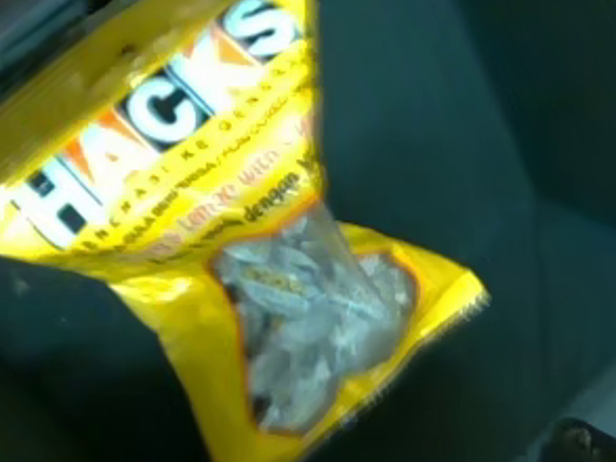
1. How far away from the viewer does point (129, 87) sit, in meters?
0.178 meters
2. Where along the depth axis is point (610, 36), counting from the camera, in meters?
0.195 meters
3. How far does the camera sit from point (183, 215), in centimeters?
18.2 centimeters
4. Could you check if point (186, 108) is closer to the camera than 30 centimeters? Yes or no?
Yes
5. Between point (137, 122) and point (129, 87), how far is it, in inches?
0.4 inches
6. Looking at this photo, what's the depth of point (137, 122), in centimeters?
17.8 centimeters
